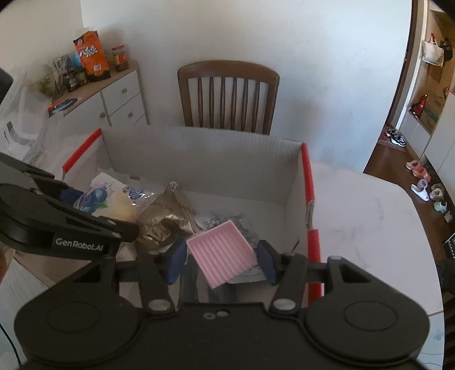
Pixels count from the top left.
1. Which side is the box at pixel [259, 176] on compared to the gold foil wrapper in the image, right or left?
Right
2. If the box at pixel [259, 176] marks the destination, how far should the small pink ribbed square tray at pixel [221, 252] travel left/right, up/down and forward/back as the camera sees it? Report lengths in millimeters.
Right: 47 mm, up: 63 mm, forward: 122 mm
3. Taking the small pink ribbed square tray at pixel [221, 252] as the reference, is the gold foil wrapper closer or farther from the camera's point of view?
Farther
4. Is the small pink ribbed square tray at pixel [221, 252] narrow enough for a parallel gripper with a 16 mm stroke? (yes/no)
No
